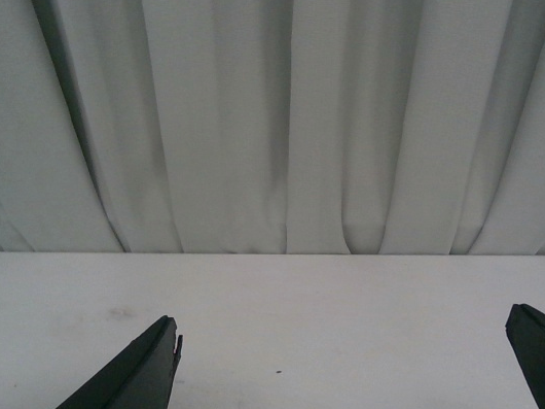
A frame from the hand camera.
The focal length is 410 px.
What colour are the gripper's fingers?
The gripper's fingers are black.
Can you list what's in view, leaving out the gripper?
A table and a curtain.
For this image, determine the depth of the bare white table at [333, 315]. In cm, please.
about 47.1 centimetres
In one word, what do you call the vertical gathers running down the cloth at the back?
Folds
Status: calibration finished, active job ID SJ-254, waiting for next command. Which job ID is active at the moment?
The active job ID is SJ-254.
